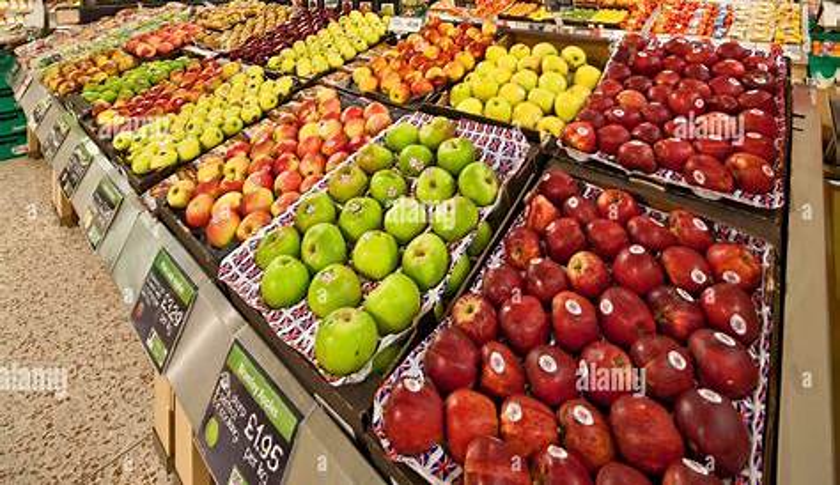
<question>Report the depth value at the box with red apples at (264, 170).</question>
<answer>51.0 in.</answer>
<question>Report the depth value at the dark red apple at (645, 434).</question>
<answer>28.2 in.</answer>
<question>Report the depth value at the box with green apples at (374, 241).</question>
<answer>38.9 in.</answer>
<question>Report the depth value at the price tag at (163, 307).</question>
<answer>46.5 in.</answer>
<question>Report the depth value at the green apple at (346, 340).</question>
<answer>33.6 in.</answer>
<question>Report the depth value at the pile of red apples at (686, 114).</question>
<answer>46.4 in.</answer>
